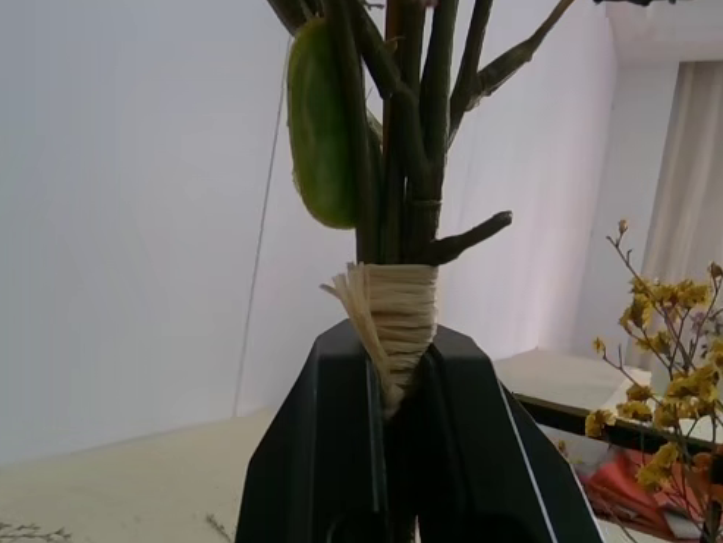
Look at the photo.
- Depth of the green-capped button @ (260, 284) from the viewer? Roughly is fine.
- I can't answer that: there isn't a green-capped button in the photo.
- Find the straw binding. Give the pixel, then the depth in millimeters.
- (386, 307), 80 mm
